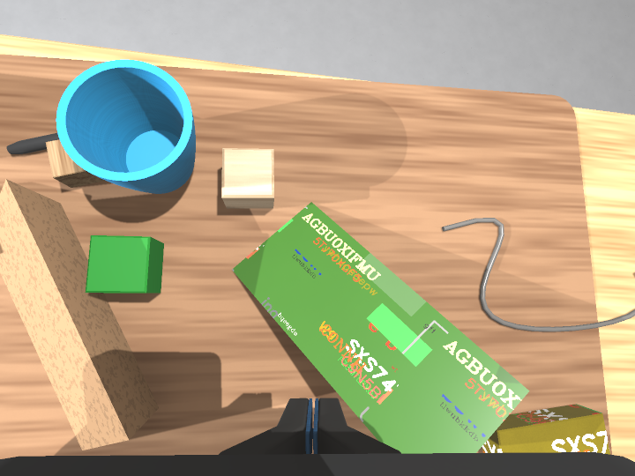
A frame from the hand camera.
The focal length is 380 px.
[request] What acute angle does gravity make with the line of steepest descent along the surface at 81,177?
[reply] Approximately 0°.
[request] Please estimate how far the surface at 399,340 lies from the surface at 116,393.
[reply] Approximately 14.5 cm.
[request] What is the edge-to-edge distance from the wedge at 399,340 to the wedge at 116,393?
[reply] Approximately 7.4 cm.
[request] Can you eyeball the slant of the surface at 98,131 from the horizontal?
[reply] Approximately 81°.
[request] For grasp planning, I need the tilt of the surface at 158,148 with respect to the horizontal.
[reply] Approximately 0°.
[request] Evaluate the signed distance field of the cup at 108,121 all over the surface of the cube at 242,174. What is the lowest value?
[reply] Approximately 1.5 cm.
